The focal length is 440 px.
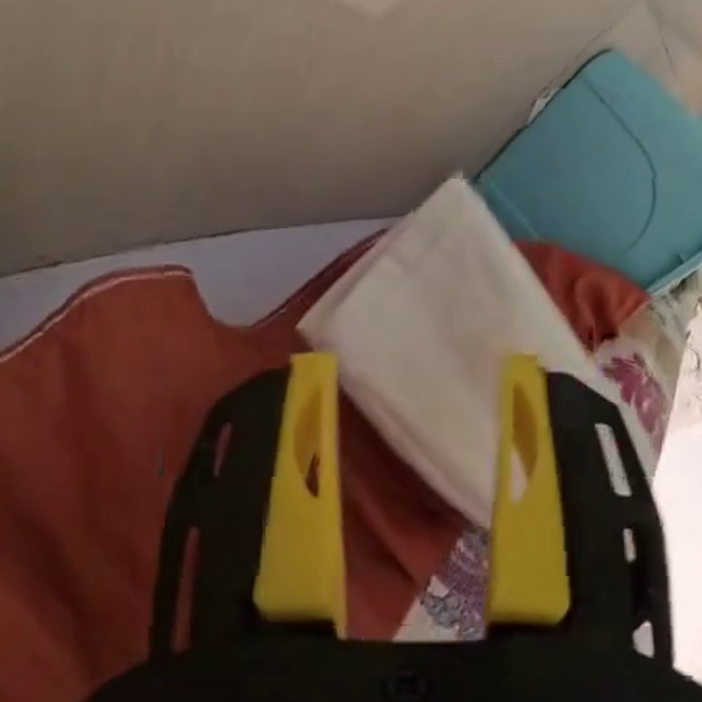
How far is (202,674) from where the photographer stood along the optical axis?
4.9cm

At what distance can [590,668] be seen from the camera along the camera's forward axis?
43mm

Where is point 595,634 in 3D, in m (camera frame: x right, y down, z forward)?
(0.035, 0.044, 0.051)

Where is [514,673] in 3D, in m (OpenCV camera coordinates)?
(0.019, 0.042, 0.045)

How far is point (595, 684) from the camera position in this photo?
41 millimetres

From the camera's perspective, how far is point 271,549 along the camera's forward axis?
72 mm

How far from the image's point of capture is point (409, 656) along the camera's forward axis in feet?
0.162

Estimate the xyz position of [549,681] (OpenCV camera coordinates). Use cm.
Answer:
(2.4, 4.3, 4.3)

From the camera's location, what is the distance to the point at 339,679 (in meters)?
0.048

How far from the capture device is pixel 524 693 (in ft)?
0.138

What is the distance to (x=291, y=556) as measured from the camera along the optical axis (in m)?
0.070

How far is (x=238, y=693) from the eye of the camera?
0.047 meters

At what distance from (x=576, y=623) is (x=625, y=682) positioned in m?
0.014
